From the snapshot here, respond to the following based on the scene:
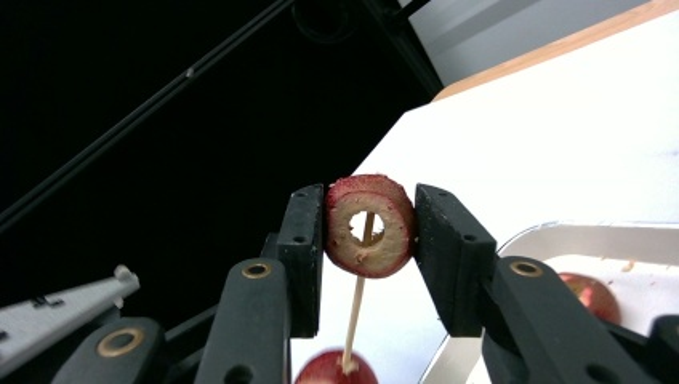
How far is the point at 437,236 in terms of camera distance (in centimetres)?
8.1

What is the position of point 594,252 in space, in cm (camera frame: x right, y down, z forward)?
(12.1, 2.9, 16.3)

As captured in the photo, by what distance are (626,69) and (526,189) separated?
0.128 metres

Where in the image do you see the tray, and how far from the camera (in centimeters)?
(559, 237), 17.4 centimeters

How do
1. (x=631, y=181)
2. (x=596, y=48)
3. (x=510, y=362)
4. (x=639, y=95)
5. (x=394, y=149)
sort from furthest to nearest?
1. (x=394, y=149)
2. (x=596, y=48)
3. (x=639, y=95)
4. (x=631, y=181)
5. (x=510, y=362)

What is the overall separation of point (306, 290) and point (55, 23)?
4.320ft

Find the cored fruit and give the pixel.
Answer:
(369, 224)

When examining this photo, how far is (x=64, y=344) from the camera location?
0.400 ft

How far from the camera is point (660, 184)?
173 millimetres

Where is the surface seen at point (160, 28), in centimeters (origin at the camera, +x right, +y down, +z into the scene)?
(-57.3, -52.7, 111.3)

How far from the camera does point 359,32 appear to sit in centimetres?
144.2

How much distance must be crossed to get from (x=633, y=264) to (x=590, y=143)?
0.108m

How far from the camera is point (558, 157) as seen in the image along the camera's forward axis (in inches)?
9.45

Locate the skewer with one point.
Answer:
(356,312)

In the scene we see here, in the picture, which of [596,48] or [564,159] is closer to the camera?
[564,159]

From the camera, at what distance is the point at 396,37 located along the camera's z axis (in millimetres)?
1395

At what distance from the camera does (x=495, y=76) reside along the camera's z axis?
46.5cm

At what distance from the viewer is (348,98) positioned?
4.779ft

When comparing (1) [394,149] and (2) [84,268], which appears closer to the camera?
(1) [394,149]

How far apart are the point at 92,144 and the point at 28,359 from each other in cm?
112.2
